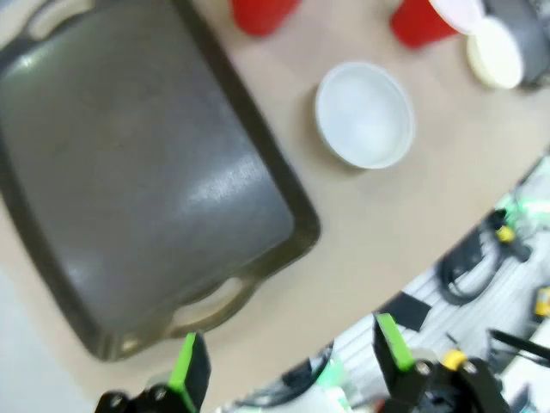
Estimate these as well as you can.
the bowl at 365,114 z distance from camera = 33 cm.
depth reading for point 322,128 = 30 cm.
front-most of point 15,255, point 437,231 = Point 15,255.
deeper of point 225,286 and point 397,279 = Point 397,279.
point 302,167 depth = 34 cm.
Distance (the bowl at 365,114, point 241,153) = 15 cm.
